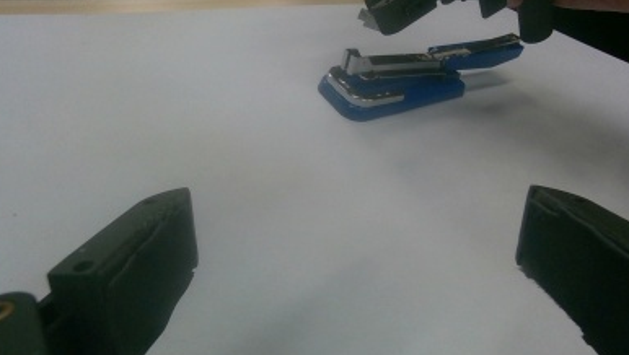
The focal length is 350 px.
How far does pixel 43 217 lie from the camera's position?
169mm

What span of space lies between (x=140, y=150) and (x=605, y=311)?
0.715ft

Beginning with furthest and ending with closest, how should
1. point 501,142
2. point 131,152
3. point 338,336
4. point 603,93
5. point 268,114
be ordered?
point 603,93, point 501,142, point 268,114, point 131,152, point 338,336

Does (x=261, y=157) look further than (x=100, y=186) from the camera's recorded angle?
Yes

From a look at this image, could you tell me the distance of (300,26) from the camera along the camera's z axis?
0.376m

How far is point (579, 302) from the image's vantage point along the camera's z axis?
0.071 m

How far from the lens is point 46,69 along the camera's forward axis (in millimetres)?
252

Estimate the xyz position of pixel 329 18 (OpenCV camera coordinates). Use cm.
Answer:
(1.8, -18.3, 40.6)

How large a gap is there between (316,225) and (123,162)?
0.380 feet

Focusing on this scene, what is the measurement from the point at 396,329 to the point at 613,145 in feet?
0.944

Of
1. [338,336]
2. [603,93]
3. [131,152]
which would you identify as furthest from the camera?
[603,93]

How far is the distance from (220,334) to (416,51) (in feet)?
1.127

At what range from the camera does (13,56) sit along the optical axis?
10.12 inches

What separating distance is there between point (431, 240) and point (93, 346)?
0.170 meters

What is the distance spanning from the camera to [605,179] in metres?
0.266

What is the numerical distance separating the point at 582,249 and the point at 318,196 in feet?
0.483

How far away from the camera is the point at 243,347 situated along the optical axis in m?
0.142

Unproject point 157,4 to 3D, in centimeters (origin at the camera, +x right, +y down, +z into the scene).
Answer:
(-18.4, -20.3, 41.6)

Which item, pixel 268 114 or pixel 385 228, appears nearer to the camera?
pixel 385 228

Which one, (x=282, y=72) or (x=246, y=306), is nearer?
(x=246, y=306)

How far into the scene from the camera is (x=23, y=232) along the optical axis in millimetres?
162

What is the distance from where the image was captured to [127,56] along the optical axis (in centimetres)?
28.2

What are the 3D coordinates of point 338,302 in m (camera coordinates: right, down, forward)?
(0.011, 0.057, 0.162)
